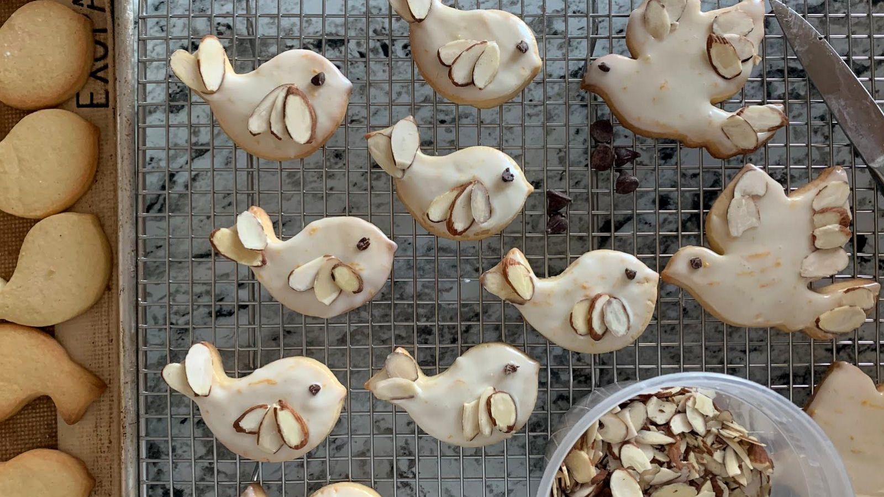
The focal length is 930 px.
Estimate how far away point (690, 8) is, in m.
0.366
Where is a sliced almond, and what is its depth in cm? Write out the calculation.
Pixel: (300, 116)
Edge pixels: (293, 85), (305, 144)
Span in the image = √((305 − 293)² + (144 − 85)²) = 60 px
True span ≈ 2.3 cm
Distance = focal length × true span / span in the image = 930 × 2.3 / 60 = 35.6 cm
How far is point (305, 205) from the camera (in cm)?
38.8
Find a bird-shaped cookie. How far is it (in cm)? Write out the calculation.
Pixel: (777, 257)
Edge pixels: (680, 249), (879, 285)
Span in the image = √((879 − 680)² + (285 − 249)²) = 202 px
True span ≈ 8.0 cm
Distance = focal length × true span / span in the image = 930 × 8.0 / 202 = 36.8 cm
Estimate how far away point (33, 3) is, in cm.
38.4
